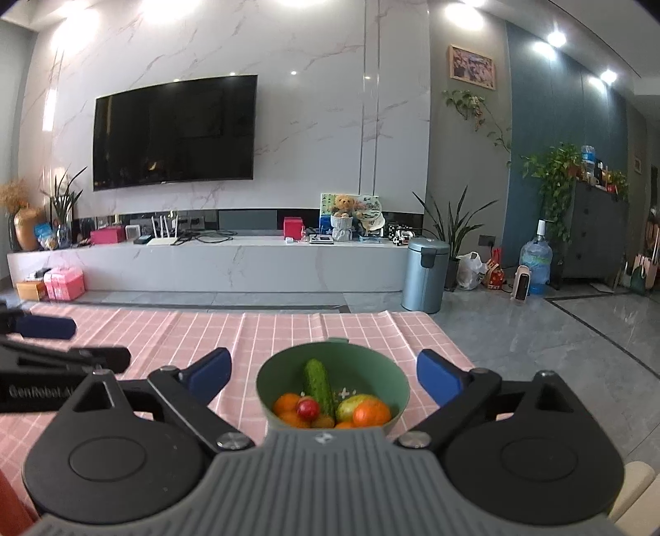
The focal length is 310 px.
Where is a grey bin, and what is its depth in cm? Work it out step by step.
Pixel: (425, 273)
Edges: (405, 271), (446, 276)
Apparent span = √((446 - 405)² + (276 - 271)²) = 41 px
Real span ≈ 22.6 cm
Distance from the camera = focal length × real span / apparent span = 310 × 22.6 / 41 = 170.9 cm
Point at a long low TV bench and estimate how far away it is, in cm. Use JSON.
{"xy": [206, 264], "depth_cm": 175.1}
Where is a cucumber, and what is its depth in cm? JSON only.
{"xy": [318, 385], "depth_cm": 39.2}
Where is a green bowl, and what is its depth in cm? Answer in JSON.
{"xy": [334, 351], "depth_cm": 44.9}
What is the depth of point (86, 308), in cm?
64.4
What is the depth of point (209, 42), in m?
1.48
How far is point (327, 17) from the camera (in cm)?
150.9
